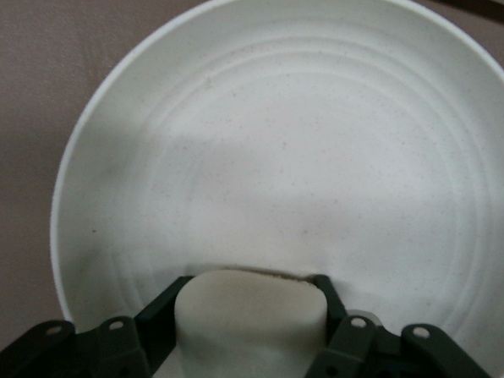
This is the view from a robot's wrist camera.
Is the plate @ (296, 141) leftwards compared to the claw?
nope
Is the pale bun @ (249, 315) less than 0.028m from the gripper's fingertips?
nope
